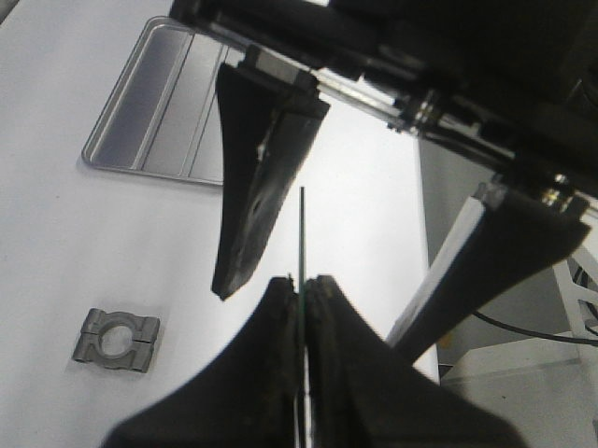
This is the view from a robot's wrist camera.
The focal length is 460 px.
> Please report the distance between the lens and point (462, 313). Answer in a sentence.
The camera depth at point (462, 313) is 128 millimeters.
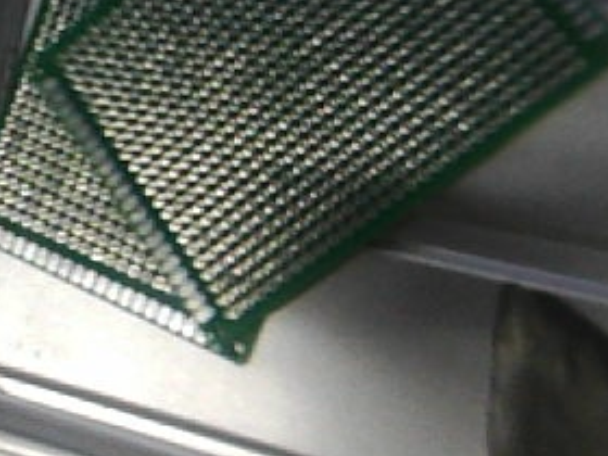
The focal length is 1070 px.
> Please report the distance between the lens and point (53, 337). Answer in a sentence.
The camera depth at point (53, 337) is 194 millimeters.
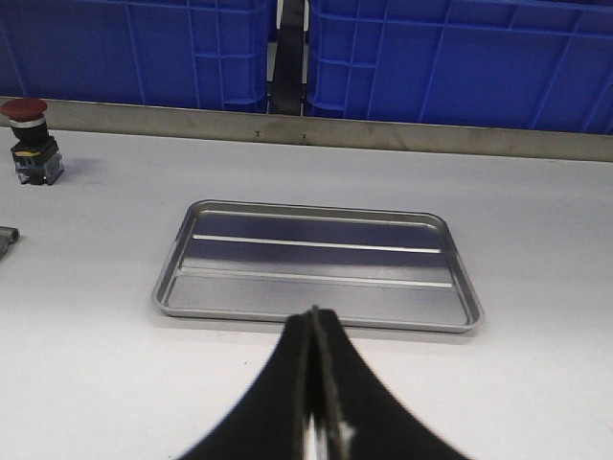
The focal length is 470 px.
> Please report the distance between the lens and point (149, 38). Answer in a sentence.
The camera depth at point (149, 38) is 515 millimeters.
